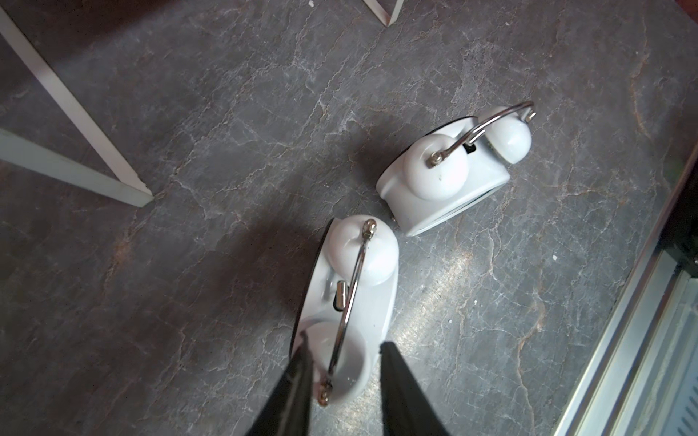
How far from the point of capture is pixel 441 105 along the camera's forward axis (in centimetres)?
25.8

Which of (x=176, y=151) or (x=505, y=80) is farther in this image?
(x=505, y=80)

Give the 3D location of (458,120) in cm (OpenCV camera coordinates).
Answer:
(7.0, -5.6, 15.3)

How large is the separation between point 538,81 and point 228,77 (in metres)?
0.34

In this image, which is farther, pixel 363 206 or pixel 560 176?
pixel 560 176

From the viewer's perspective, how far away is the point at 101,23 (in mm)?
211

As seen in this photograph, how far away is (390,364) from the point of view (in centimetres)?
8.0

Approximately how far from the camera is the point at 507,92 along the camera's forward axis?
0.28 m

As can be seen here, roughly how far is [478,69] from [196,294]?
0.35m

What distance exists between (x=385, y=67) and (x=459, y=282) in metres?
0.21

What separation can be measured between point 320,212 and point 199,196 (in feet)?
0.32

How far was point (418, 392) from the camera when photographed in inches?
2.74

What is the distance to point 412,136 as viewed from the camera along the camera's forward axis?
245 millimetres

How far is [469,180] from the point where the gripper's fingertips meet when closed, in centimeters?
11.1

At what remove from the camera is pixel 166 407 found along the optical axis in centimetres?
17.2

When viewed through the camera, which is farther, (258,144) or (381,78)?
(381,78)

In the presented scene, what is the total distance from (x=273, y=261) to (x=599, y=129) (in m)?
0.40

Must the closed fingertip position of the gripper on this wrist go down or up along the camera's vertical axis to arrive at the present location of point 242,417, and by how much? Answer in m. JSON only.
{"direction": "down", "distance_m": 0.087}

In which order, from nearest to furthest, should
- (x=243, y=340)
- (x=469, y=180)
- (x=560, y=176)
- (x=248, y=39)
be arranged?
(x=469, y=180), (x=243, y=340), (x=248, y=39), (x=560, y=176)

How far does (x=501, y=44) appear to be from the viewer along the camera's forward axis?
0.943 feet

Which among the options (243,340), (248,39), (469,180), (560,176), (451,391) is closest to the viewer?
(469,180)

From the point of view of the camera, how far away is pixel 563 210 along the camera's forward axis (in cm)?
26.1

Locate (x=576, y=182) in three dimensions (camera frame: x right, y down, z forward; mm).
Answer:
(255, -35, 271)

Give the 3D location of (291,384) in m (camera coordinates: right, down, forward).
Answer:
(-0.016, 0.047, 0.073)

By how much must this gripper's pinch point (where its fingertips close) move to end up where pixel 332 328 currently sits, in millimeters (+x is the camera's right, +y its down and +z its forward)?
(-6, -3, 15)

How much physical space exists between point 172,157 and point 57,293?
118mm

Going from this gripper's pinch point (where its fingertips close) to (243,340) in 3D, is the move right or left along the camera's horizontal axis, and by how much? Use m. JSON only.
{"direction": "left", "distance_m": 0.079}
